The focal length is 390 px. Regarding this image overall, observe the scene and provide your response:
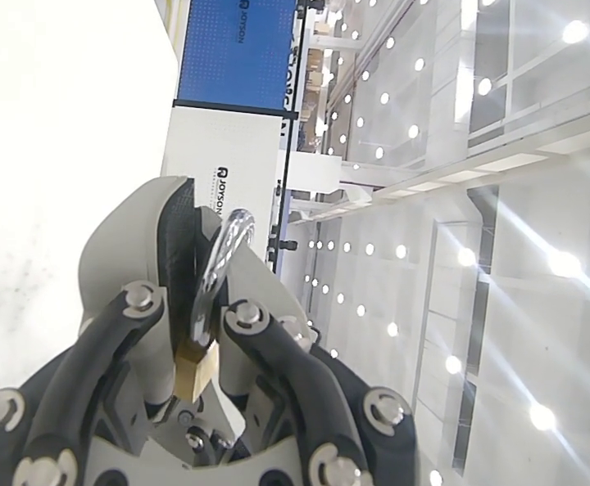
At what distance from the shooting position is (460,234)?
287.93 inches

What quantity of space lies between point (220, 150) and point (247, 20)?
1.107 m

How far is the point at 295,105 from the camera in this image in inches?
126.58

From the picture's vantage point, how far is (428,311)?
7.589 metres

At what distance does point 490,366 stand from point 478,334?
1.684ft

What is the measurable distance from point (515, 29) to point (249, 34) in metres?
5.040

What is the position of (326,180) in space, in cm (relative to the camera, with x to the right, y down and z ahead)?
(62.8, -127.6, 824.2)

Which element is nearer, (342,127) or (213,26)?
(213,26)

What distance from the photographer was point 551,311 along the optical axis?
236.27 inches

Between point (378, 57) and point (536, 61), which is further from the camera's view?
point (378, 57)

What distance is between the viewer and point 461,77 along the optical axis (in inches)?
267.92

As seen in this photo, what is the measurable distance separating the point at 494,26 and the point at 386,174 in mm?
2902

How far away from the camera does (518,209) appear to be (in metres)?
6.624

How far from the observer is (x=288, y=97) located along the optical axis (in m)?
3.192

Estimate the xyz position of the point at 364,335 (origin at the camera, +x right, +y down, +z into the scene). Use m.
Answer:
(1.377, 1.876, 8.631)

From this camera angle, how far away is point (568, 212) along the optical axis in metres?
6.038

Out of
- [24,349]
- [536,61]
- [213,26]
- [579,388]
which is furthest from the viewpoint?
[536,61]
